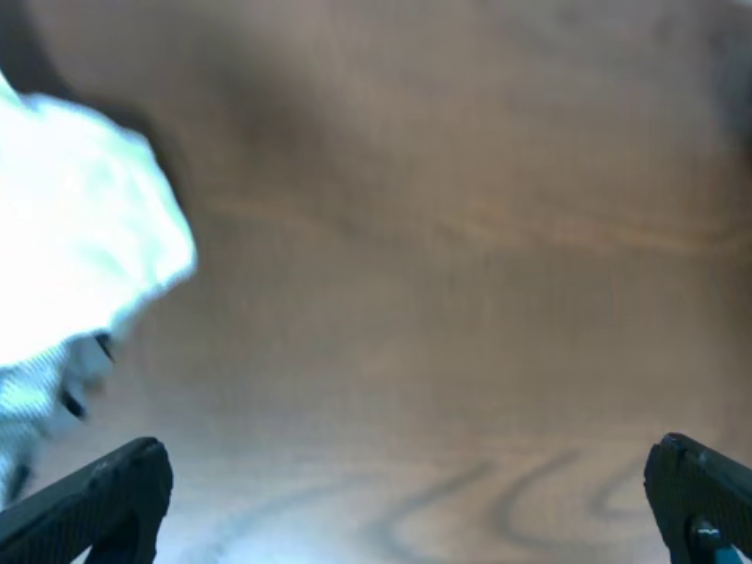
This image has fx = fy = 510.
What's the distance between the gripper's fingertips and the white garment at pixel <50, 243>?
A) 13.4 inches
B) 8.3 inches
Answer: B
